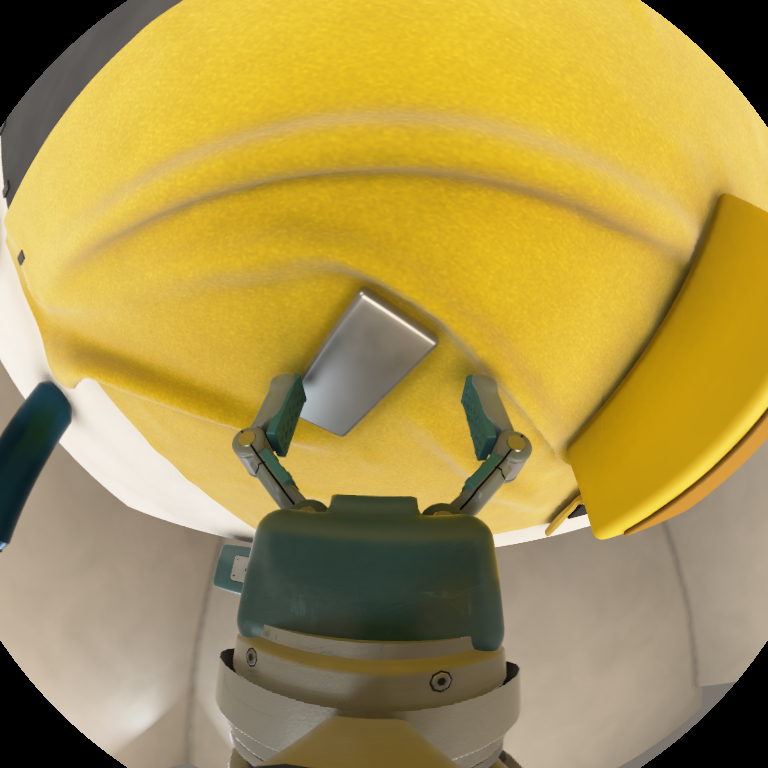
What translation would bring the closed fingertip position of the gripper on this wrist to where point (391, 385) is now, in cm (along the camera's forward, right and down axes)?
(0.5, 0.4, 0.0)

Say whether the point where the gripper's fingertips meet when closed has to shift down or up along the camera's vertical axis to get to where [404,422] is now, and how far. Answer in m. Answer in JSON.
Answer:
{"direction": "down", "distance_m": 0.020}

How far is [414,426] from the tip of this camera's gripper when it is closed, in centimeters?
4.3

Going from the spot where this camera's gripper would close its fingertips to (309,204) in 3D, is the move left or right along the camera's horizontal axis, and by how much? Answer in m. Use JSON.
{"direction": "left", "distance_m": 0.026}

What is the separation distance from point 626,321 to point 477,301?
0.287 feet

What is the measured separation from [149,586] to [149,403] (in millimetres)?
1505

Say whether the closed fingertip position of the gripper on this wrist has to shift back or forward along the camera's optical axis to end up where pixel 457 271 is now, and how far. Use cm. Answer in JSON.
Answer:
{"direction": "back", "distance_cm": 2.3}

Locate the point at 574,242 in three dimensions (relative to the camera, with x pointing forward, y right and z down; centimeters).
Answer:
(8.3, 7.6, -5.7)

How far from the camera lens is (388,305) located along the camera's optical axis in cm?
10.1

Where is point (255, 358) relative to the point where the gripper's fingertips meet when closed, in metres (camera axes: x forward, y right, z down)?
(0.007, -0.063, -0.013)

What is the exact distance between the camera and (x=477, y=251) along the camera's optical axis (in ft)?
0.300

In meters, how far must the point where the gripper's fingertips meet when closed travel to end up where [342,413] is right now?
0.031

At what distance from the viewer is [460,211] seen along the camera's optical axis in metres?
0.082

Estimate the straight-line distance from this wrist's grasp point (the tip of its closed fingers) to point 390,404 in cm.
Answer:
2.7

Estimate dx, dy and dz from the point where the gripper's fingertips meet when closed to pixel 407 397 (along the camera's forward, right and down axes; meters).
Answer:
(0.020, 0.012, 0.006)

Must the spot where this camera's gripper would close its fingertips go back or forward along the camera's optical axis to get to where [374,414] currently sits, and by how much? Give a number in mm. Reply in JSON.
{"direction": "forward", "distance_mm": 30}

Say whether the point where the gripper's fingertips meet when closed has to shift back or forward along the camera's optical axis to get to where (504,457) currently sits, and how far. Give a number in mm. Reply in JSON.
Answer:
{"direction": "back", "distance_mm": 38}

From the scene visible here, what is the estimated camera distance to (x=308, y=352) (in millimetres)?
124

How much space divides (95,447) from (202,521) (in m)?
0.204

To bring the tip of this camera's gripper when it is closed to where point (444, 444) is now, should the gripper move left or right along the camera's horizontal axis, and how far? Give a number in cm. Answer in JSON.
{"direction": "right", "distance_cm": 3.6}
